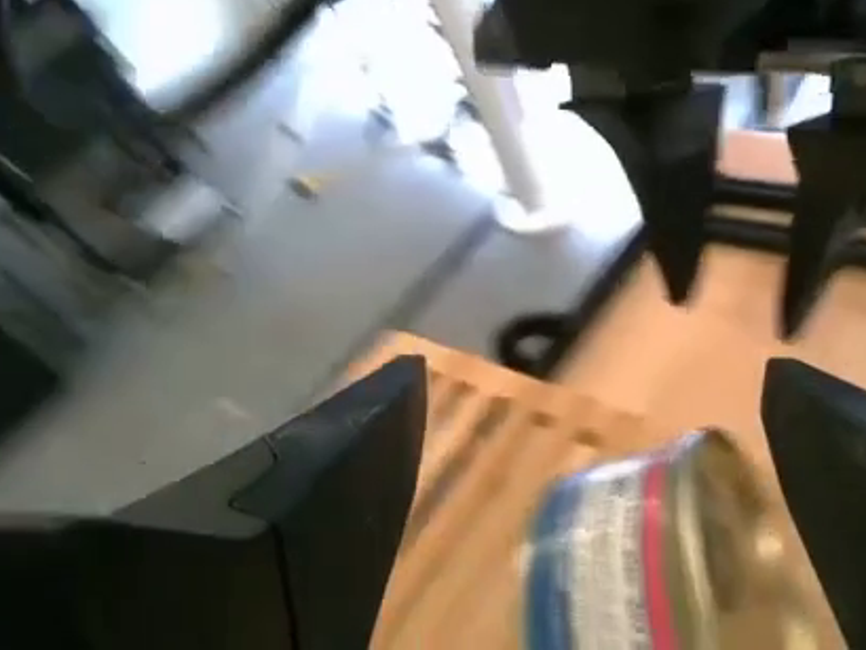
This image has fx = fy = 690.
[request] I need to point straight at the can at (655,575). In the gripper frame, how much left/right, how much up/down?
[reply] right: 16 millimeters; down: 45 millimeters
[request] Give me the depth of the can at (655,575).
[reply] approximately 134 millimeters
